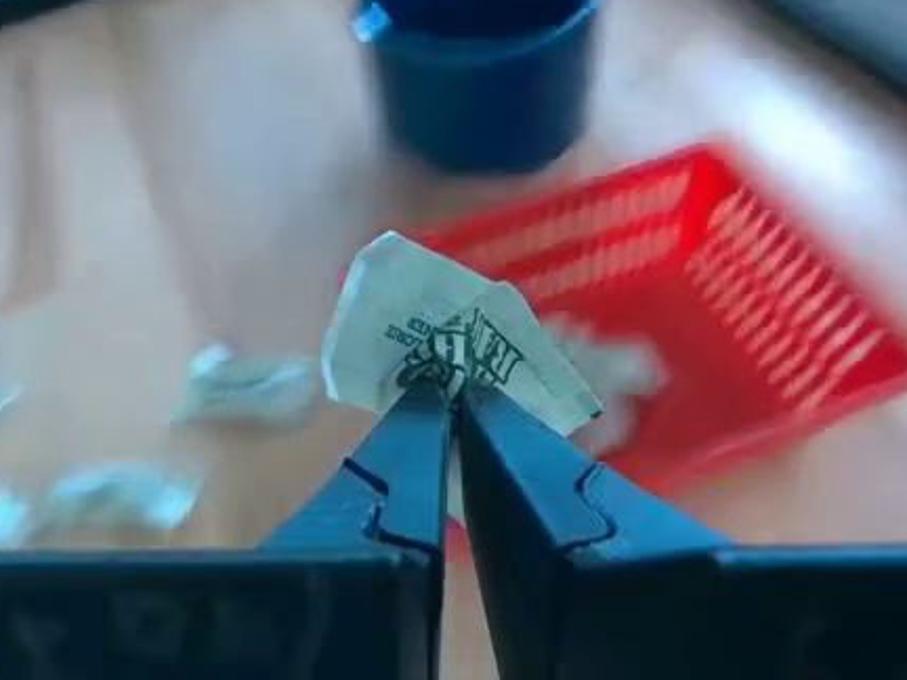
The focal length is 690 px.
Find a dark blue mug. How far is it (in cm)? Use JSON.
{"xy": [477, 5], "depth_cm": 34.1}
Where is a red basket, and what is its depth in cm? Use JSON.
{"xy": [660, 252], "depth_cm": 28.4}
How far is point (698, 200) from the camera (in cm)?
26.6
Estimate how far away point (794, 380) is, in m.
0.241
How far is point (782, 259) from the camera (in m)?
0.237
